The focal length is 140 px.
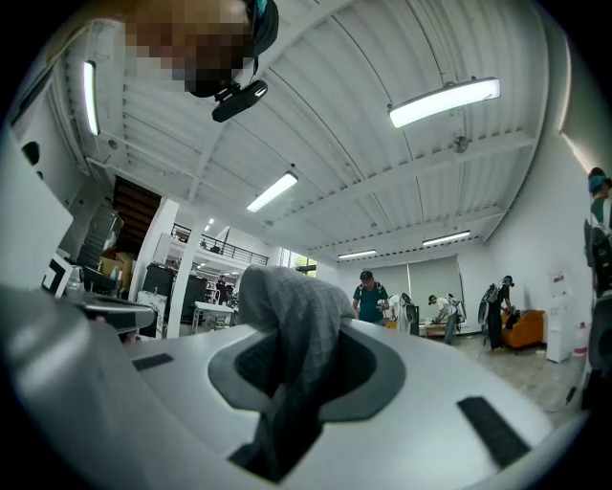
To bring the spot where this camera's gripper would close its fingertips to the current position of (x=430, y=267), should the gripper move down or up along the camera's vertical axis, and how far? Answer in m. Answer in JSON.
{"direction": "down", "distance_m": 0.712}

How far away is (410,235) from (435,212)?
0.851 m

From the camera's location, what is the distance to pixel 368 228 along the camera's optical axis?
11.378 ft

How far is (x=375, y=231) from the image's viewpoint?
357.8 cm

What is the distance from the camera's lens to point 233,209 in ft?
10.318

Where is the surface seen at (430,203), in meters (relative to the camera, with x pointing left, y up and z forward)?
(-2.388, 0.825, 2.280)

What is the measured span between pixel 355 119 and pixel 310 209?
5.724 ft

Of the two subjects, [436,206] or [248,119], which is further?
[436,206]

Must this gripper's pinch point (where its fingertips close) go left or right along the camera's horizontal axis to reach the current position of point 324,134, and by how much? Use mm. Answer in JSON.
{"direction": "right", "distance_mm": 192}

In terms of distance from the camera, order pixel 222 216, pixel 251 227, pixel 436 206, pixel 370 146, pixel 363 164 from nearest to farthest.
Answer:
pixel 370 146
pixel 363 164
pixel 436 206
pixel 222 216
pixel 251 227

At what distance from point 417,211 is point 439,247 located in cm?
250.3

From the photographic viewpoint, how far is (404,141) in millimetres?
1353

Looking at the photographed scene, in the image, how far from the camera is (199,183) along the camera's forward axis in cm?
230.2

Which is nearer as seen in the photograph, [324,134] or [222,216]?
[324,134]

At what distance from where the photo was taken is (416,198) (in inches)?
88.66

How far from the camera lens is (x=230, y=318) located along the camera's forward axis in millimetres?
2730

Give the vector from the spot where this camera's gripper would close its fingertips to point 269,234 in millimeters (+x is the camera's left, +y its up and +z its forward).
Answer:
(1162, 356, 4014)

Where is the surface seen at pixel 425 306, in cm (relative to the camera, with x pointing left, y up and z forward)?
(-399.2, -211.8, 395.9)

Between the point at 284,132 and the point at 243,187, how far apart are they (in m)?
1.361

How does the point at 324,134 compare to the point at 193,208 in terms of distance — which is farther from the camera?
the point at 193,208

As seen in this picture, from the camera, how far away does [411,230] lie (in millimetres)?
3150

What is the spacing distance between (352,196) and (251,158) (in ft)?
5.376

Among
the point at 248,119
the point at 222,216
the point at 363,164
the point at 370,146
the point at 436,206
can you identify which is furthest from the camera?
the point at 222,216

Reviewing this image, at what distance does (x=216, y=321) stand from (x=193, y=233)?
6.377ft

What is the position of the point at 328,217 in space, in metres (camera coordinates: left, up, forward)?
(-0.439, 0.627, 3.226)

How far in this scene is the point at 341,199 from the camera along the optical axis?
230.3cm

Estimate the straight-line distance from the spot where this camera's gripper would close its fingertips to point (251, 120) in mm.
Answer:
2058
